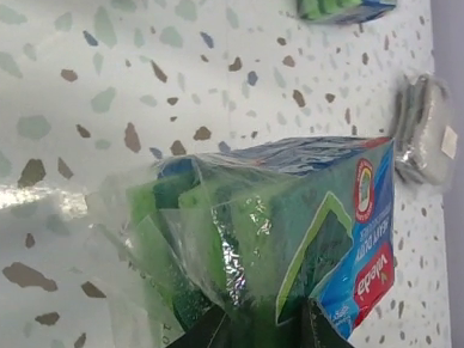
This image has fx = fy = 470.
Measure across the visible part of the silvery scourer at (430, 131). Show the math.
True size ≈ 9.0 cm
Edge pixels: (394, 128), (456, 134)
Size in pixels = √((456 − 394)² + (134 − 128)²) = 62 px
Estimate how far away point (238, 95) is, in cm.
41.1
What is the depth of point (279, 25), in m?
0.47
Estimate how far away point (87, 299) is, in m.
0.29
